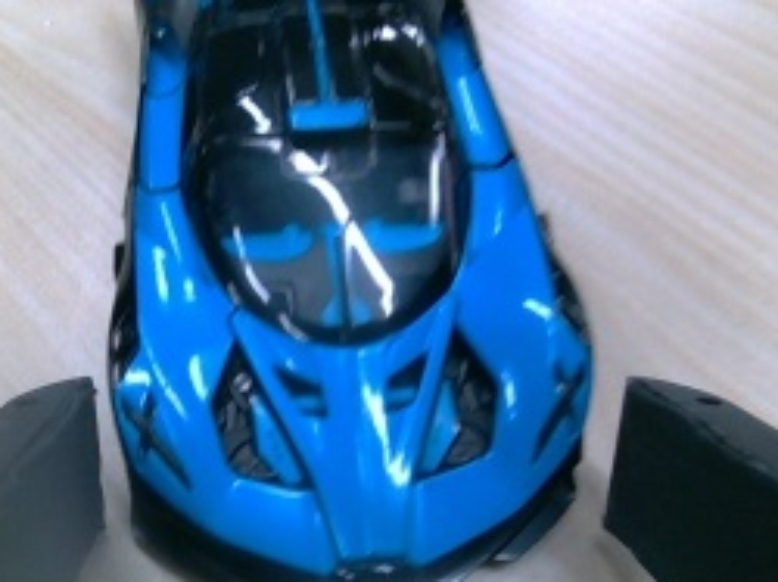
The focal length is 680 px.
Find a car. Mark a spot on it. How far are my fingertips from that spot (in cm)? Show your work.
Where the fingertips would meet: pixel (348, 412), depth ≈ 11.2 cm
Car: pixel (353, 359), depth ≈ 9.3 cm
Forward = object depth − fingertip depth = 9.3 − 11.2 = -1.9 cm
Right of the fingertips ≈ -0.1 cm
Down from the fingertips ≈ -0.8 cm
Total distance = √(forward² + right² + down²) = √((-1.9)² + (-0.1)² + (-0.8)²) = 2.1 cm
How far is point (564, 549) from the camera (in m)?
0.102
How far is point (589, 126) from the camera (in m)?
0.146
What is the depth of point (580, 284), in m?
0.126
